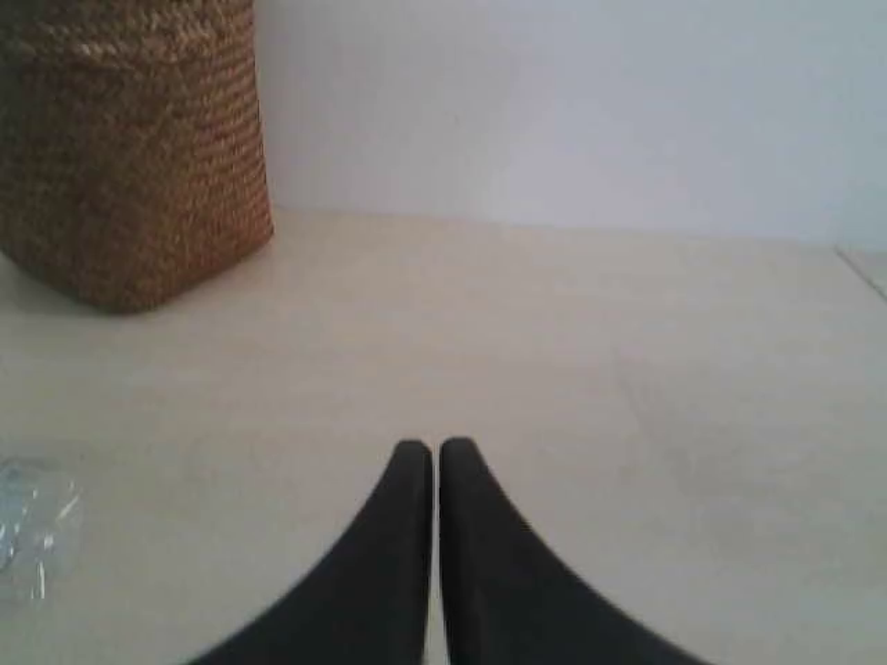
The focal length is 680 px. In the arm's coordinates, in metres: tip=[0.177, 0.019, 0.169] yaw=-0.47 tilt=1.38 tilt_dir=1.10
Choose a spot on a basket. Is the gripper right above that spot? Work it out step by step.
Basket: at (132, 154)
Where the gripper would land: below the picture
Error right in the picture ≈ -0.195 m
Error up in the picture ≈ 0.348 m
Picture right, in the arm's axes = (cos(yaw), sin(yaw)) = (cos(-0.47), sin(-0.47)) = (0.892, -0.453)
Picture up, in the arm's axes = (-sin(yaw), cos(yaw)) = (0.453, 0.892)
Move = error right × picture right + error up × picture up = -0.195 × (0.892, -0.453) + 0.348 × (0.453, 0.892) = (-0.016, 0.399) m
New position = tip + move = (0.177, 0.019) + (-0.016, 0.399) = (0.161, 0.418) m
Distance to move = √((-0.016)² + 0.399²) = 0.399 m
Lined up (within 0.02 m)? 0.399 ≥ 0.02, so no
